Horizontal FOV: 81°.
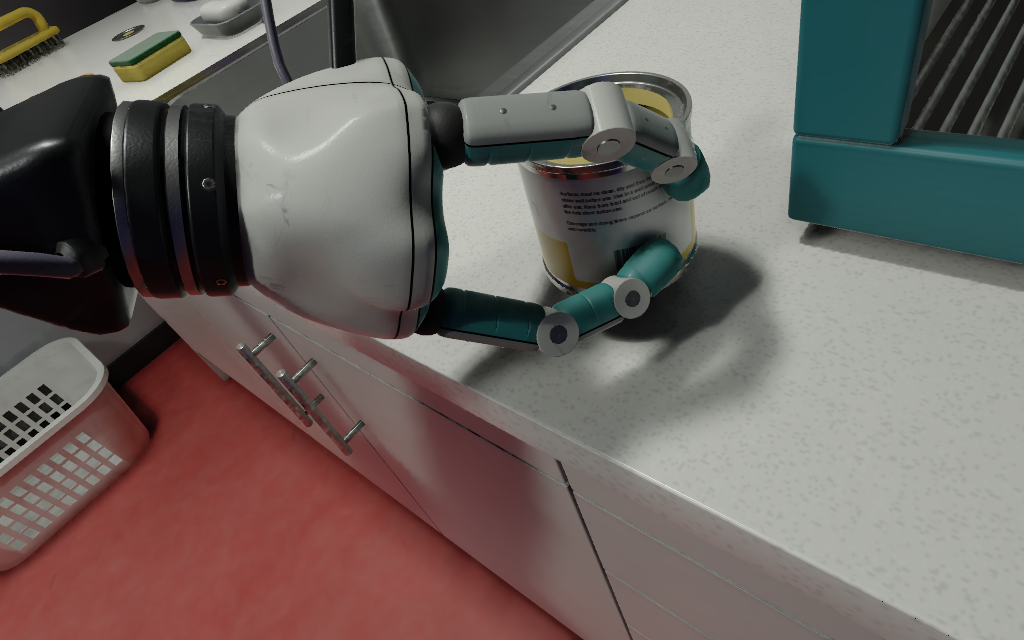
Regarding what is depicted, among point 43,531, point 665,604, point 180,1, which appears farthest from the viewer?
point 43,531

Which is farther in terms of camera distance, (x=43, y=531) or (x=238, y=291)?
(x=43, y=531)

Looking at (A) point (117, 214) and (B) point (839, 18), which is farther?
(B) point (839, 18)

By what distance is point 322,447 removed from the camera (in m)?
1.509

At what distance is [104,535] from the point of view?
1503 millimetres

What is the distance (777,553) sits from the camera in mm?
207

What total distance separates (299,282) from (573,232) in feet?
0.368

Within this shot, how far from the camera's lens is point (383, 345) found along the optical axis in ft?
1.086

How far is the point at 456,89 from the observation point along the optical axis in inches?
36.02

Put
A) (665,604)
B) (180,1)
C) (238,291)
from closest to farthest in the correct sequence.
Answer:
(665,604), (238,291), (180,1)

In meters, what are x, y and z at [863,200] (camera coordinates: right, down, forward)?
(0.152, -0.052, 0.258)

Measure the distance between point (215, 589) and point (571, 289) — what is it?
1.378 meters

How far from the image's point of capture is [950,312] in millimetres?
247

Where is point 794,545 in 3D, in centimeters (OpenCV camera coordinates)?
(9.5, 7.6, 20.2)

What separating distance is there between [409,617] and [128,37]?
3.970 feet

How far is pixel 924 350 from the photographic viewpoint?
0.238 m

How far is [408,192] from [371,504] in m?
1.300

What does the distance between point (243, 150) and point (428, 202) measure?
0.054 metres

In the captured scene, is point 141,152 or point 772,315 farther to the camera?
point 772,315

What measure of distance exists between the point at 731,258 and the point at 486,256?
0.138m

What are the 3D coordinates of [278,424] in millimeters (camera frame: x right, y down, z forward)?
(-628, 281, 1608)

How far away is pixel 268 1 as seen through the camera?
0.188m

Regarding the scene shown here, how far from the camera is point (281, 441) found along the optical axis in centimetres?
156.2
